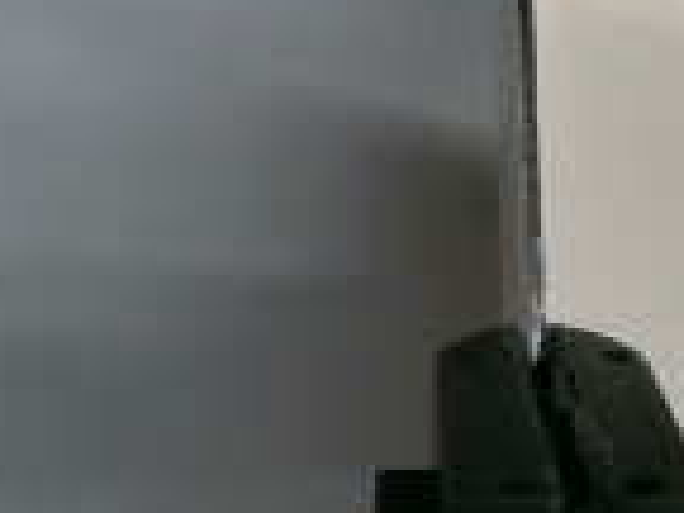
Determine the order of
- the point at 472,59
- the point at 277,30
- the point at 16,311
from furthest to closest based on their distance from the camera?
the point at 472,59
the point at 277,30
the point at 16,311

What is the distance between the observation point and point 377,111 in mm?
190

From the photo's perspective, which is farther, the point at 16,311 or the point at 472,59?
the point at 472,59

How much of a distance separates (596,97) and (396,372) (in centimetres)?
5.6

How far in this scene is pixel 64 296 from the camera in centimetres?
14.9

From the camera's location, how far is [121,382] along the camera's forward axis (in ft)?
0.487

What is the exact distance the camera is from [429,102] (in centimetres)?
19.7

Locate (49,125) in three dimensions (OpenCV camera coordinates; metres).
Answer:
(-0.042, -0.019, 0.157)

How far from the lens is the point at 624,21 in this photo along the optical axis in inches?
6.90

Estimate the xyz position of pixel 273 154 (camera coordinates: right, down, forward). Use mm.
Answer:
(-11, -17, 175)

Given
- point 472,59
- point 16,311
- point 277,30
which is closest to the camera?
point 16,311

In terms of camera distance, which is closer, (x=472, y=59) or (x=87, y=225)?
(x=87, y=225)

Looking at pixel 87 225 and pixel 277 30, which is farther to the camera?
pixel 277 30

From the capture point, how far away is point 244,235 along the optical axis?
0.167 meters

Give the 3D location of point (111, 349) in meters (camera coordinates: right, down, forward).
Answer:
(-0.032, 0.013, 0.149)

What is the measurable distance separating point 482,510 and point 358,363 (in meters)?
0.096

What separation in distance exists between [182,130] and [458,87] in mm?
60

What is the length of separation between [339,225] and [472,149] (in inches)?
1.45

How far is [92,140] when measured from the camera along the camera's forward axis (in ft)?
0.524

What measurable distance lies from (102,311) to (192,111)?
3.8cm

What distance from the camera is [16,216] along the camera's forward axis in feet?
0.490

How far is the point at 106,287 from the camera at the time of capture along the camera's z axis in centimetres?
15.3
